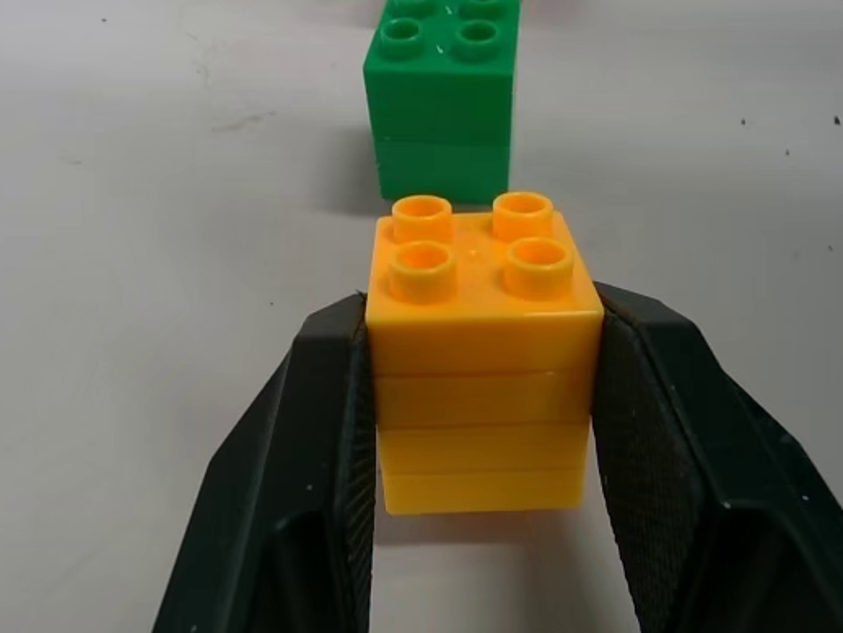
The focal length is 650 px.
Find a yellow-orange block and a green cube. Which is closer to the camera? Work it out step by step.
Yellow-orange block: pixel (534, 488), depth ~ 10.3 cm
Green cube: pixel (443, 49), depth ~ 13.2 cm
Comparison: 10.3 < 13.2
Closer: yellow-orange block
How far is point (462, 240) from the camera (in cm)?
10.0
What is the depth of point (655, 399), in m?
0.07
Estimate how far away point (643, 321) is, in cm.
7.9
